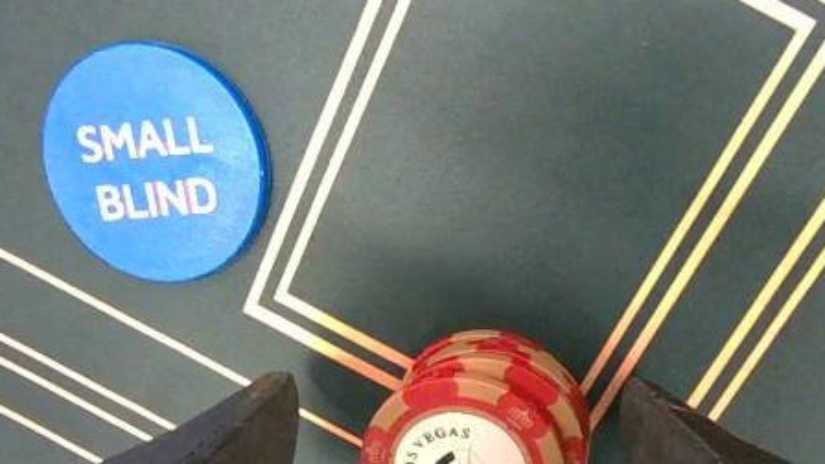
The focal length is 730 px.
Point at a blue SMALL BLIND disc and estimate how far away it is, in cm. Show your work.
Position in the image: (155, 153)
Edge pixels: (156, 45), (156, 280)
Span in the image = 280 − 45 = 235 px
Physical span ≈ 4.8 cm
Depth = focal length × physical span ÷ span in the image = 730 × 4.8 ÷ 235 = 14.9 cm
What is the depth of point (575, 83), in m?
0.133
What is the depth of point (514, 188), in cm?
14.0
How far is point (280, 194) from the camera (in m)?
0.148
